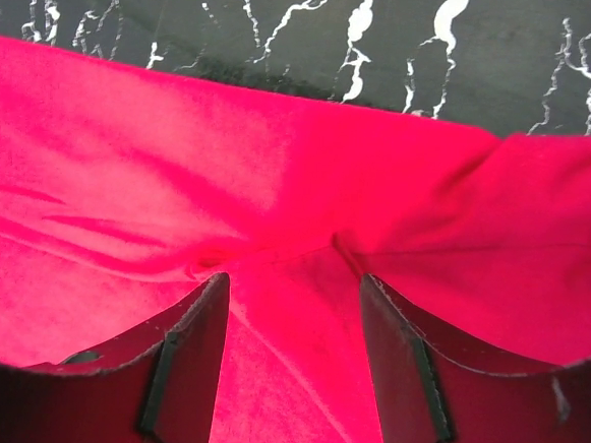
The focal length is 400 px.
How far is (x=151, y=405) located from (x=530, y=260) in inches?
5.05

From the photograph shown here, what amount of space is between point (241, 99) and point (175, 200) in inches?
2.19

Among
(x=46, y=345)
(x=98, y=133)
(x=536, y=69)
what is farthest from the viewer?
(x=46, y=345)

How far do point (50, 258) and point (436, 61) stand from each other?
0.729ft

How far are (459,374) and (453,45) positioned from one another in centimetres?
13.2

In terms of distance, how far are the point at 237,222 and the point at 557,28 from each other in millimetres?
141

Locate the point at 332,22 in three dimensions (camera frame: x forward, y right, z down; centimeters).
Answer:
(16.4, 1.5, -8.1)

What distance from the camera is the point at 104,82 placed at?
0.203 meters

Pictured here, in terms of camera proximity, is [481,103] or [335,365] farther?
[335,365]

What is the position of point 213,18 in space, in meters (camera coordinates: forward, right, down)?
(0.182, -0.037, -0.092)

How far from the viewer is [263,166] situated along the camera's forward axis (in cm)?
16.9

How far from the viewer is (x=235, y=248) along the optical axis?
0.585ft

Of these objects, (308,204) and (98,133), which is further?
(98,133)

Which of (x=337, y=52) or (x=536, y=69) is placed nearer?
(x=536, y=69)

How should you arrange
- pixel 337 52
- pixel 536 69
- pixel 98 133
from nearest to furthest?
1. pixel 536 69
2. pixel 337 52
3. pixel 98 133

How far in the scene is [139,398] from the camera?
0.217 ft

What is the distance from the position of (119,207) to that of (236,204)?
68 millimetres

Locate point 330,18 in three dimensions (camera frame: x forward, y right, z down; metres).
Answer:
(0.164, 0.014, -0.083)

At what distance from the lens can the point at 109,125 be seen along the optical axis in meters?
0.202

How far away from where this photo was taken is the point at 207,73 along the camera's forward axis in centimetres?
18.5

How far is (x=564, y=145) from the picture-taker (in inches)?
5.13

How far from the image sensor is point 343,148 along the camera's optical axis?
155mm

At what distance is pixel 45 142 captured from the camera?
0.218 m
